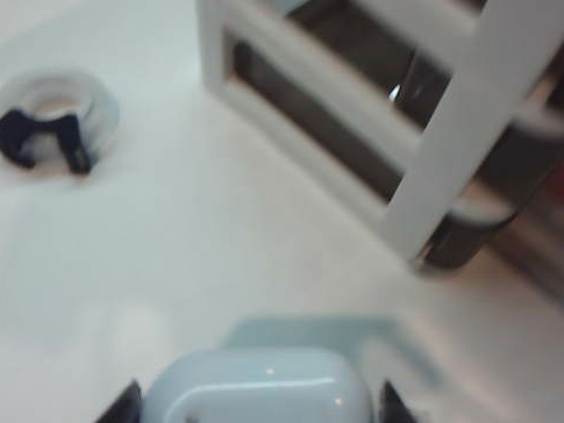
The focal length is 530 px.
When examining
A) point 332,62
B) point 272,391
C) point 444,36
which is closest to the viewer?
point 272,391

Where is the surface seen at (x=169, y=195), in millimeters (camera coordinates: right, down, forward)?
(-50, -7, 238)

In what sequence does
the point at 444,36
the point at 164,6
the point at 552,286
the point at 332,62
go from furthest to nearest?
the point at 164,6
the point at 552,286
the point at 332,62
the point at 444,36

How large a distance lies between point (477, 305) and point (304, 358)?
149mm

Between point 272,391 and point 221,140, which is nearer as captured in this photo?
point 272,391

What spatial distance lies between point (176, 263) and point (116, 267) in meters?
0.023

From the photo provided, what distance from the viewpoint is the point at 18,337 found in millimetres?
205

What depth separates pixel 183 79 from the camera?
271mm

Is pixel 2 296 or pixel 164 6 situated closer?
pixel 2 296

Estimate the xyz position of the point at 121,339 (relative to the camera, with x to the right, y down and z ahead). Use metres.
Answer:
(-0.061, 0.049, 0.207)

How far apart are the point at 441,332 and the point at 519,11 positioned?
14.0 centimetres

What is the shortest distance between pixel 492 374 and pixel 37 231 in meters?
0.195

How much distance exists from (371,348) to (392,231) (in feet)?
0.159

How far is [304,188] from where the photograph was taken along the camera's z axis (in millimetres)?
245

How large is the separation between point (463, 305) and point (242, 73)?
5.72 inches

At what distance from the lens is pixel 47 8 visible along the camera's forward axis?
28.6cm

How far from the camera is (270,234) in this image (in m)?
0.233

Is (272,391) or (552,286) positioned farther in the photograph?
(552,286)

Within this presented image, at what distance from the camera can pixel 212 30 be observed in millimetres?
232

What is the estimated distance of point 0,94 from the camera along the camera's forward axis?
0.240m

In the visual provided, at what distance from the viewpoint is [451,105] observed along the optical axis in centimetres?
14.9

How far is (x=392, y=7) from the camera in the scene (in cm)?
14.3

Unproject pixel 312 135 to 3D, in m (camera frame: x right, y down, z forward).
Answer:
(0.013, -0.034, 0.234)
